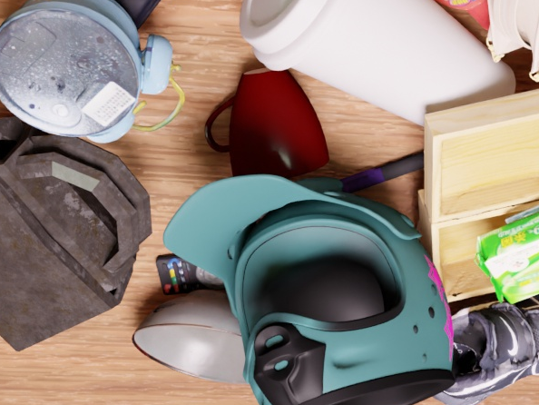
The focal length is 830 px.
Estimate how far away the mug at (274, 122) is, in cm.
73.5
